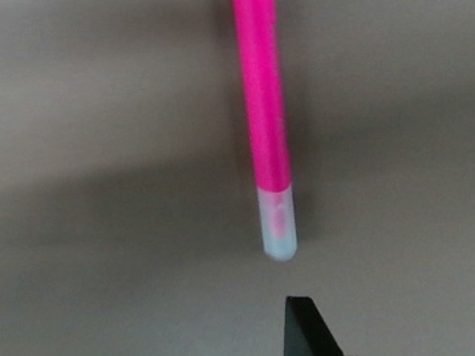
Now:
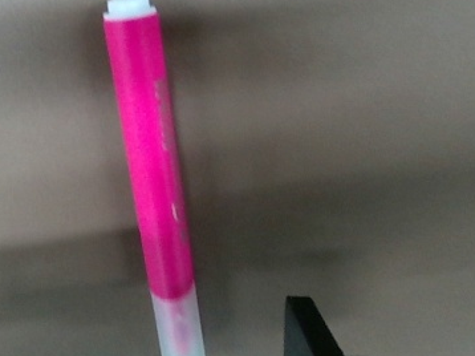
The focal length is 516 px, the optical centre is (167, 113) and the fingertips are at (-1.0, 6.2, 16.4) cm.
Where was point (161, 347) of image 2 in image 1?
[262, 230]
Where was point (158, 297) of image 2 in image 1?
[263, 189]
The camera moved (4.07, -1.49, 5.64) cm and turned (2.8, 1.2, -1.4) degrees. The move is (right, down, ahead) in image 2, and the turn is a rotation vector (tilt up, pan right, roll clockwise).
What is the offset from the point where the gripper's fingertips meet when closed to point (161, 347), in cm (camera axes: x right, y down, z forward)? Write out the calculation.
Same point in image 1: (262, 230)
Lens distortion: small
With the camera's turn undone = (262, 230) rotated by (-2.8, -1.2, 1.4) degrees = (249, 259)
Shift in x = 249 - 161 = 88 px
Pixels from centre = 249 - 167 = 82 px
Depth = (focal length * move right - pixels from centre * move ahead) / shift = (516 * 4.07 - 82 * 5.64) / 88 = (2100.12 - 462.48) / 88 = 1637.64 / 88 = 18.6 cm
Right of the camera = (x - centre x) * depth / focal length = (161 - 167) * 18.6 / 516 = -0.2 cm
Down from the camera = (y - centre y) * depth / focal length = (347 - 113) * 18.6 / 516 = 8.4 cm
From the fingertips = (right, down, depth) - fingertips = (-0.2, 8.4, 18.6) - (-1.0, 6.2, 16.4) = (0.8, 2.2, 2.2) cm
Between the fingers? no
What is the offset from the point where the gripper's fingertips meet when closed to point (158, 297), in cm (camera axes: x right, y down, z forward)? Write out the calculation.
Same point in image 1: (263, 189)
Lens distortion: small
With the camera's turn undone = (263, 189) rotated by (-2.8, -1.2, 1.4) degrees = (250, 217)
Shift in x = 250 - 158 = 92 px
Pixels from centre = 250 - 167 = 83 px
Depth = (focal length * move right - pixels from centre * move ahead) / shift = (516 * 4.07 - 83 * 5.64) / 92 = (2100.12 - 468.12) / 92 = 1632 / 92 = 17.7 cm
Right of the camera = (x - centre x) * depth / focal length = (158 - 167) * 17.7 / 516 = -0.3 cm
Down from the camera = (y - centre y) * depth / focal length = (297 - 113) * 17.7 / 516 = 6.3 cm
From the fingertips = (right, down, depth) - fingertips = (-0.3, 6.3, 17.7) - (-1.0, 6.2, 16.4) = (0.7, 0.1, 1.3) cm
Between the fingers? maybe
